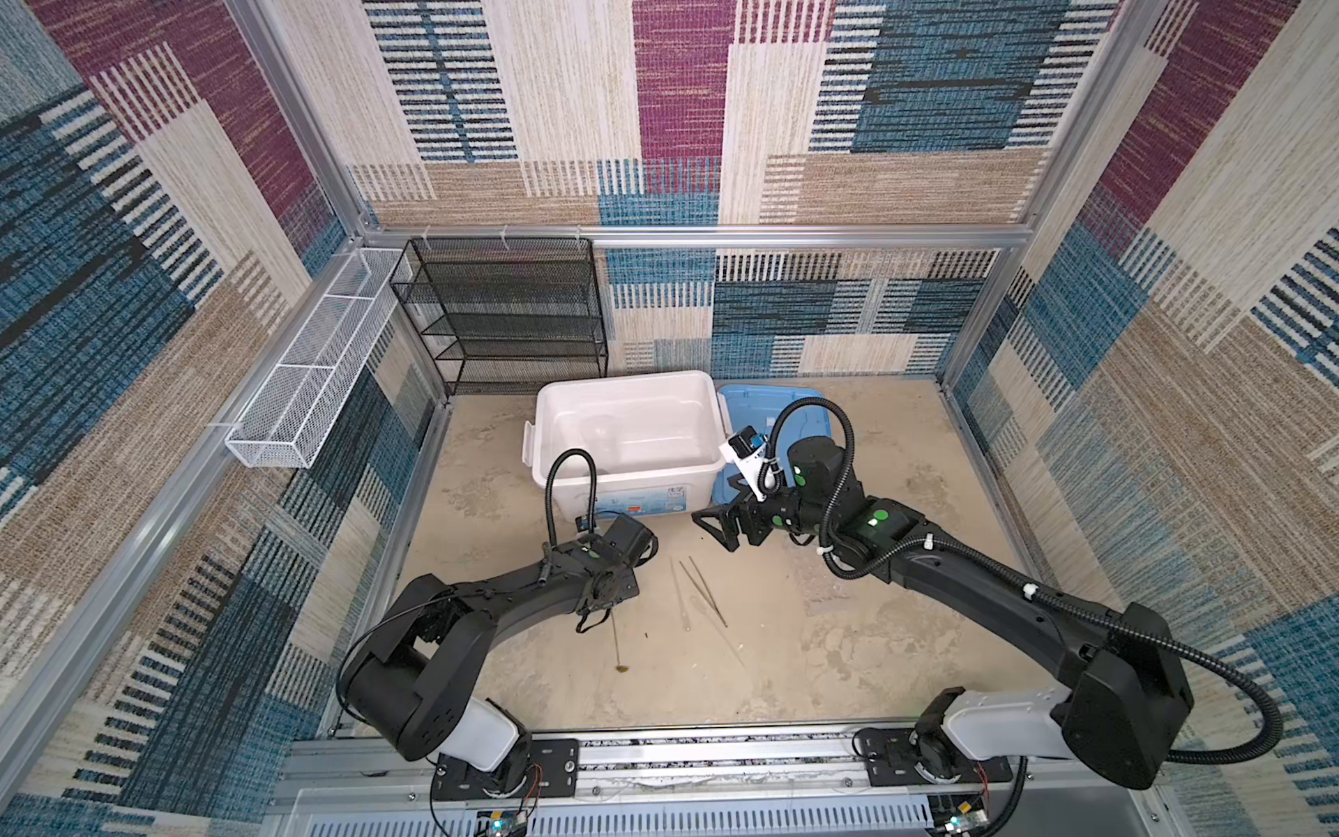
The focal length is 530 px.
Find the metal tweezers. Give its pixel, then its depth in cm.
(711, 601), 90.1 cm
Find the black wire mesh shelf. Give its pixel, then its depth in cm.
(486, 309), 110.9 cm
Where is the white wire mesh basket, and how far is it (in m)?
(290, 425), 0.711 m
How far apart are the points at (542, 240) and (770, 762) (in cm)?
91.9
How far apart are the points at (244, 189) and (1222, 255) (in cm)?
124.9
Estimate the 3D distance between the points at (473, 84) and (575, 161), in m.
0.175
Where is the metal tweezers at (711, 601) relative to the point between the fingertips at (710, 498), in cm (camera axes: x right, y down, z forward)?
0.9, 19.1, 12.3
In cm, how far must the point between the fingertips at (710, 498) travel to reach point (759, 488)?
11.6
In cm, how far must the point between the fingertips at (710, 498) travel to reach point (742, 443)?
13.8
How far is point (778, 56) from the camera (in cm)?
77.1
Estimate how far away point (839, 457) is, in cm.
59.0
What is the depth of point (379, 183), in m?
0.899
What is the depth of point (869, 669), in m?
0.834
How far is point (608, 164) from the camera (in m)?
0.888
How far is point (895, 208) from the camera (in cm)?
97.0
